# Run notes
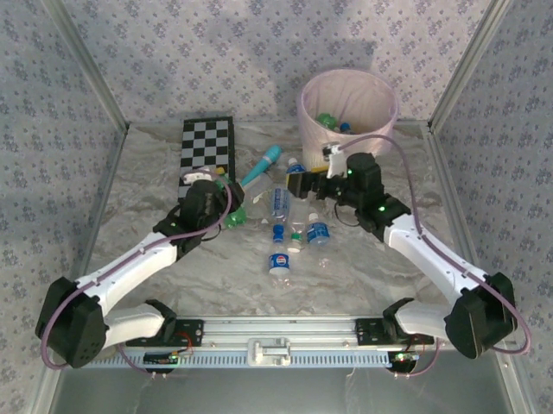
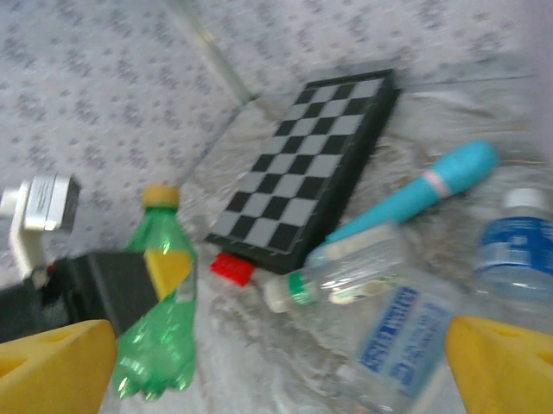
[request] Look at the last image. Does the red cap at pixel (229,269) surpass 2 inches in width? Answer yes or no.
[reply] No.
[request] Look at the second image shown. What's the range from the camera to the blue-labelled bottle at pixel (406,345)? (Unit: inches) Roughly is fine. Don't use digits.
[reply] Ten inches.
